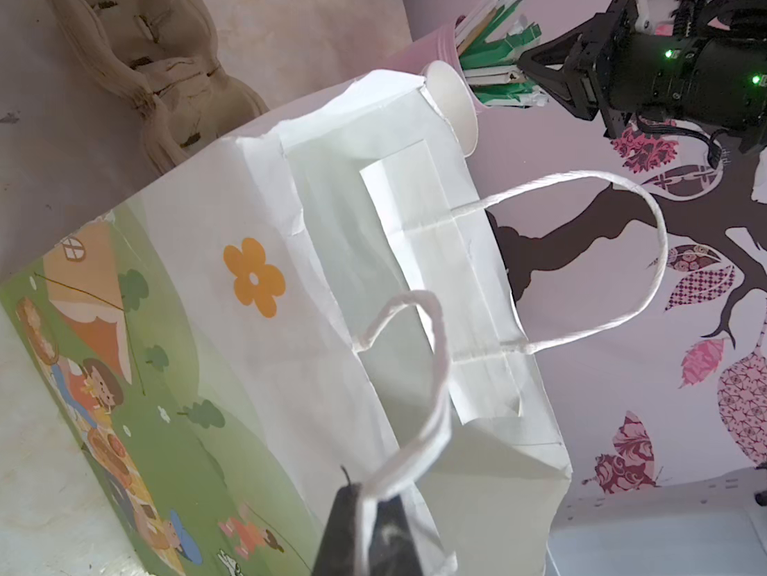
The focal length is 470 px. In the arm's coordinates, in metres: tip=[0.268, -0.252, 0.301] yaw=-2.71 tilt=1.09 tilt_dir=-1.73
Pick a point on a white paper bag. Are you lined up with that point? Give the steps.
White paper bag: at (250, 282)
Where the gripper would land if lowered vertically: (6, 465)
Error right in the image ~ 0.000 m
Error up in the image ~ 0.055 m
Image right, in the arm's axes = (cos(yaw), sin(yaw)) = (cos(-2.71), sin(-2.71)) = (-0.908, -0.418)
Image up, in the arm's axes = (-sin(yaw), cos(yaw)) = (0.418, -0.908)
Move = error right * image right + error up * image up = 0.000 * (-0.908, -0.418) + 0.055 * (0.418, -0.908) = (0.023, -0.050) m
Goal = tip + move = (0.268, -0.252) + (0.023, -0.050) = (0.291, -0.302) m
Distance to move = sqrt(0.023**2 + (-0.050)**2) = 0.055 m
Lined up (within 0.02 m)? 0.055 >= 0.02, so no
